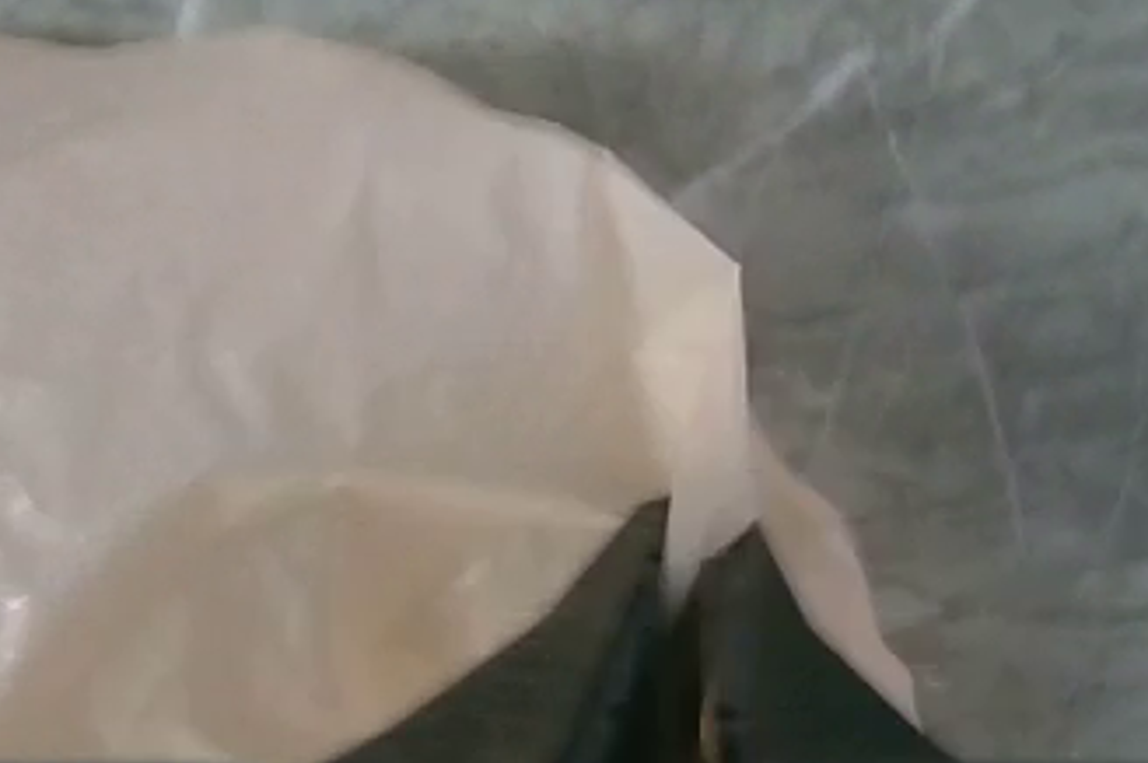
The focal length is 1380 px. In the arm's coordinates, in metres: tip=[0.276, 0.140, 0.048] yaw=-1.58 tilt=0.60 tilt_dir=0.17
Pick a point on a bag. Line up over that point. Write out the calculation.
Bag: at (124, 341)
Going straight down, the gripper lands at: (740, 423)
Error right in the picture ≈ -0.085 m
Error up in the picture ≈ 0.010 m
Picture right, in the arm's axes = (cos(yaw), sin(yaw)) = (cos(-1.58), sin(-1.58)) = (-0.009, -1.000)
Picture up, in the arm's axes = (-sin(yaw), cos(yaw)) = (1.000, -0.009)
Move = error right * picture right + error up * picture up = -0.085 * (-0.009, -1.000) + 0.010 * (1.000, -0.009) = (0.011, 0.085) m
Goal = tip + move = (0.276, 0.140) + (0.011, 0.085) = (0.287, 0.225) m
Length of the move = sqrt(0.011^2 + 0.085^2) = 0.086 m
Lined up before the move (within 0.02 m)? 0.086 >= 0.02, so no
